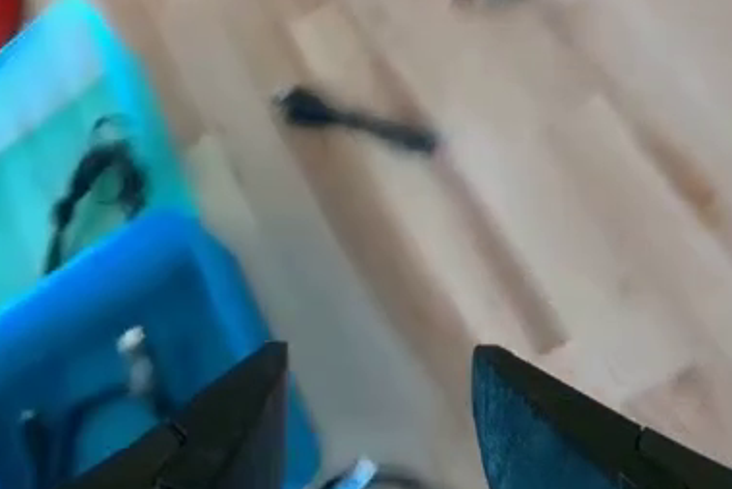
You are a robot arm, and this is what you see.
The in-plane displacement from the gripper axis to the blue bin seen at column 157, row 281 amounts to 13.4 centimeters to the left and 9.8 centimeters down.
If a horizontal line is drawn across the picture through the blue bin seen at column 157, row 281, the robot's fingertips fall below it.
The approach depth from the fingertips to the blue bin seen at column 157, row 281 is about 31.7 centimeters.
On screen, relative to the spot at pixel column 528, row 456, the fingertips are higher.
